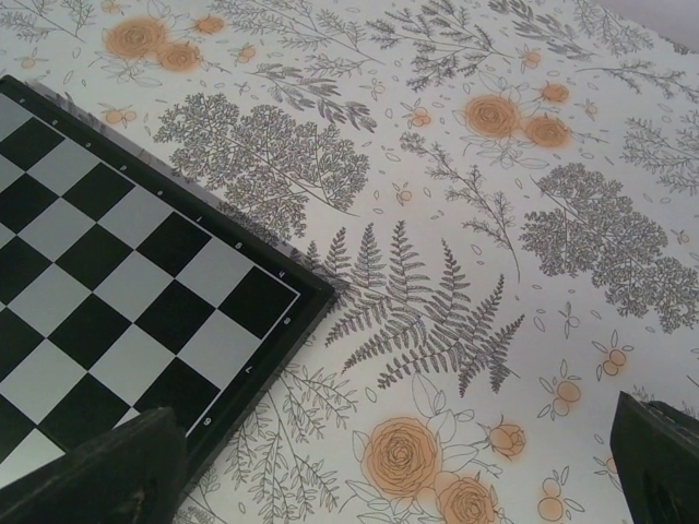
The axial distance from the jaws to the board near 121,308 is 5.7 in.
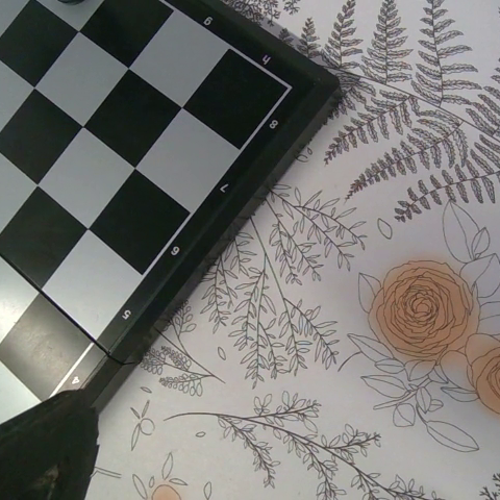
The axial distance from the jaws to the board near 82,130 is 4.7 in.
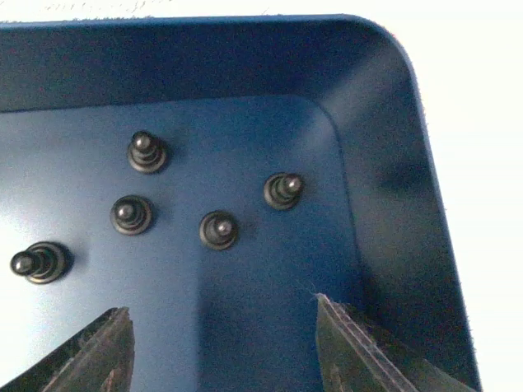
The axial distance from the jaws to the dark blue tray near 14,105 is 2.5 in.
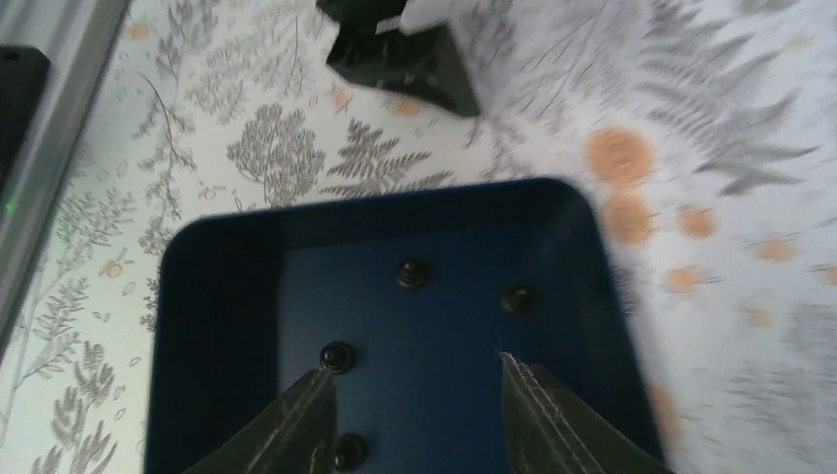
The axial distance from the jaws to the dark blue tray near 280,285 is 4.8 in.
